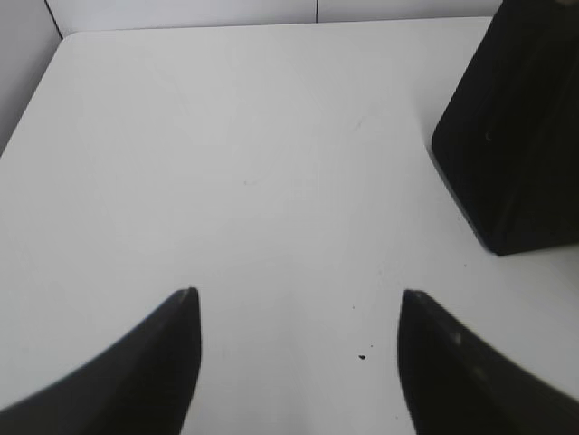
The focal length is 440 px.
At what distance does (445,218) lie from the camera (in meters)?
0.45

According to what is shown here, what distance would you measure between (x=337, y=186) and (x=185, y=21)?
0.39 meters

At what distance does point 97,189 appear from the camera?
46.7cm

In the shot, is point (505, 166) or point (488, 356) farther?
point (505, 166)

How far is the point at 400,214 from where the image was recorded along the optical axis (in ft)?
1.48

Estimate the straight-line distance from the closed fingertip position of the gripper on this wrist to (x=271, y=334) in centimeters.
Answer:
25.7

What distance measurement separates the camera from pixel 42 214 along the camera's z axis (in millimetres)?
445

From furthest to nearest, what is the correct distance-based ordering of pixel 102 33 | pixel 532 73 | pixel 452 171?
pixel 102 33 > pixel 452 171 > pixel 532 73

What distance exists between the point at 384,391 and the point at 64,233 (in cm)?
32.3

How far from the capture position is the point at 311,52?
656 mm

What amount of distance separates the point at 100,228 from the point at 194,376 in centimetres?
35.9

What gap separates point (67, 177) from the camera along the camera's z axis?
478 mm

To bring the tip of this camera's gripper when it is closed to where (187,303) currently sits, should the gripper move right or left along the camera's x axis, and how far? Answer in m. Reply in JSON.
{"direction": "left", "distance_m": 0.027}

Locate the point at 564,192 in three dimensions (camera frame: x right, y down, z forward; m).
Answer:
(0.225, -0.010, 0.370)

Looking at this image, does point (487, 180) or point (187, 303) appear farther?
point (487, 180)

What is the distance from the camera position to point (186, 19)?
68.1 cm

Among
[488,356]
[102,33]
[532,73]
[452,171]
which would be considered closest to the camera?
[488,356]

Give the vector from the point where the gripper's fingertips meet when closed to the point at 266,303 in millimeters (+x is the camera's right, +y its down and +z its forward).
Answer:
(-25, 52, 265)

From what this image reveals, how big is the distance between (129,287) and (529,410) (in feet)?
1.22

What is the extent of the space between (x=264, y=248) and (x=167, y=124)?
0.22 meters

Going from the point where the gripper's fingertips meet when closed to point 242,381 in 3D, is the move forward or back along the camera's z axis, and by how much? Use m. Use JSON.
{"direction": "forward", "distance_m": 0.221}

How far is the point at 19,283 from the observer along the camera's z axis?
395 mm

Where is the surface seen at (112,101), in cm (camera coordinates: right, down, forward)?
(-22.8, -13.1, 56.8)

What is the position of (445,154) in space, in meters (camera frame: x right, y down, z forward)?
(0.163, -0.054, 0.474)

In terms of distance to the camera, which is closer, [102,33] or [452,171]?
[452,171]

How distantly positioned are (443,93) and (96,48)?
19.55 inches

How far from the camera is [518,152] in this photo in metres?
0.36
